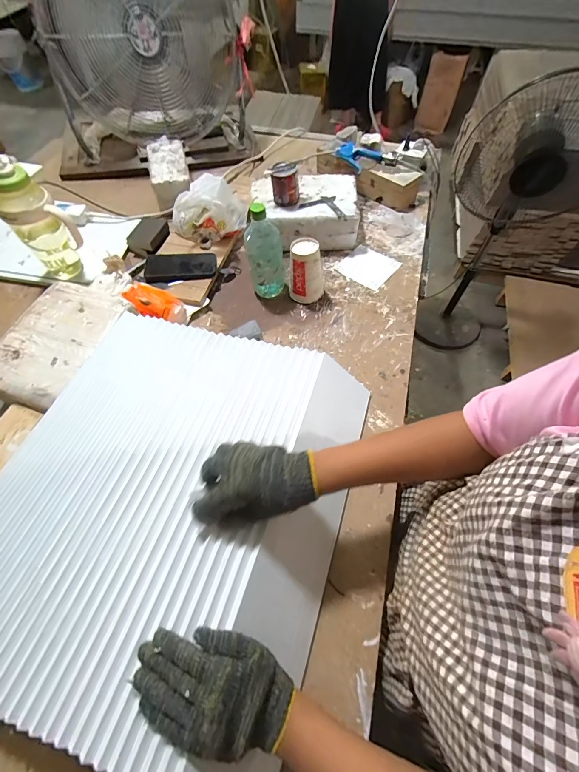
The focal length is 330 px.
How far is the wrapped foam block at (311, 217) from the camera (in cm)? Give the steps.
Edges: (250, 197), (357, 197)
Real span ~ 28.2 cm
Span in the image = 357 - 250 = 107 px
Depth = focal length * real span / span in the image = 330 * 28.2 / 107 = 87.0 cm
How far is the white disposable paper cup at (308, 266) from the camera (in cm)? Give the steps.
Edges: (306, 237), (306, 304)
Real span ~ 15.4 cm
Span in the image = 304 - 237 = 67 px
Depth = focal length * real span / span in the image = 330 * 15.4 / 67 = 75.9 cm
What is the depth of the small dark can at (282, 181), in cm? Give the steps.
Edges: (282, 161), (285, 207)
Real span ~ 11.2 cm
Span in the image = sqrt((285 - 282)**2 + (207 - 161)**2) = 46 px
Depth = focal length * real span / span in the image = 330 * 11.2 / 46 = 80.3 cm
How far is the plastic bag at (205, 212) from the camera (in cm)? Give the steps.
Edges: (173, 206), (248, 206)
Real span ~ 19.5 cm
Span in the image = 248 - 173 = 75 px
Depth = focal length * real span / span in the image = 330 * 19.5 / 75 = 85.8 cm
